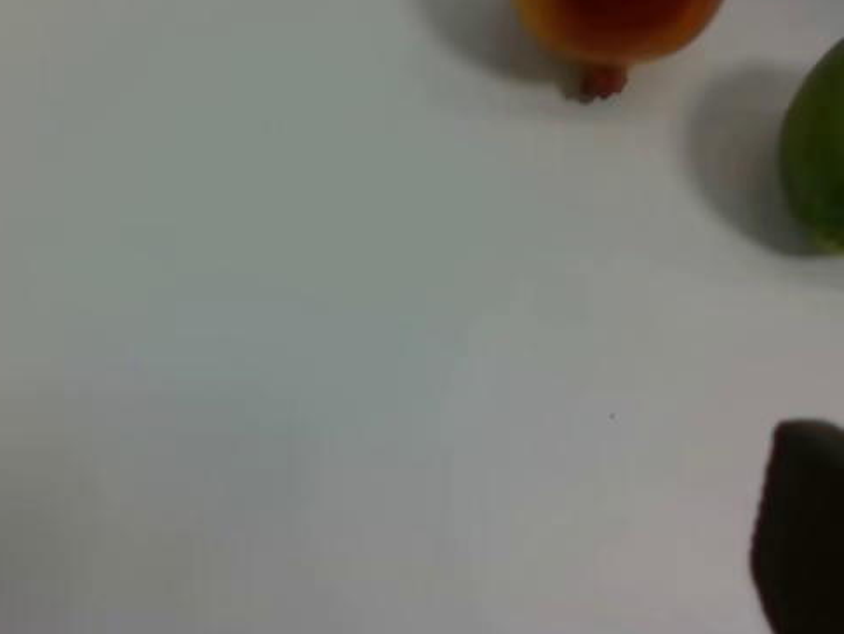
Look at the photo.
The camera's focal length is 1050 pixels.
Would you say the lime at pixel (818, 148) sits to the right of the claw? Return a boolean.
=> true
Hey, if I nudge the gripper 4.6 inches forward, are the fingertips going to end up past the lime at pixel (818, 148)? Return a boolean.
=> false
